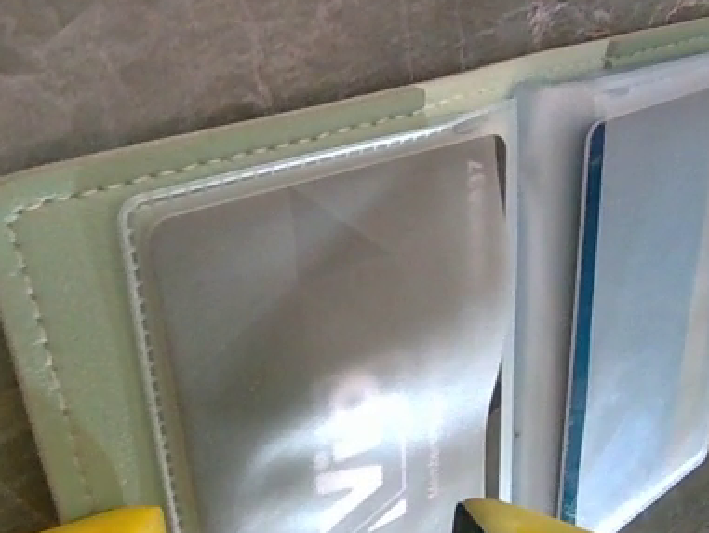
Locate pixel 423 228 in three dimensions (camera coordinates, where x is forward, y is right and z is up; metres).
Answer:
(0.103, 0.009, 0.005)

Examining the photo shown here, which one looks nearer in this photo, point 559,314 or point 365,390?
point 365,390

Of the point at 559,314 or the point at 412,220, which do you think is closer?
the point at 412,220

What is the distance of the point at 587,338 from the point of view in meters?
0.134

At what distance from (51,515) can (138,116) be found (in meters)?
0.052

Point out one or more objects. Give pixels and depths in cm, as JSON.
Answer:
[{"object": "dark card marked VIP", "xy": [328, 437], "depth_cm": 10.2}, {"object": "blue card", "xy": [654, 325], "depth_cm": 14.7}]

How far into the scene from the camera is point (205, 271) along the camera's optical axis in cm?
8.6

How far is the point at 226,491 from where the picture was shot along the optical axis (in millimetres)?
95

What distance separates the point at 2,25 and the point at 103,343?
0.120 ft

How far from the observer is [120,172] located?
8.2cm

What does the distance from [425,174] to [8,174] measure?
0.053m

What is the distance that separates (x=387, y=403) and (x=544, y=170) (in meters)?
0.044

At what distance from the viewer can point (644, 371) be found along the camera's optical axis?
15.0 cm

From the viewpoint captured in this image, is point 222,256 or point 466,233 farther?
point 466,233

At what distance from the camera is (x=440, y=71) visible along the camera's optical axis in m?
0.108

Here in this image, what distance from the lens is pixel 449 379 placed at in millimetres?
114

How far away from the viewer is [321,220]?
0.093 metres

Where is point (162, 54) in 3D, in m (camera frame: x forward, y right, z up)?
(0.083, -0.022, 0.024)
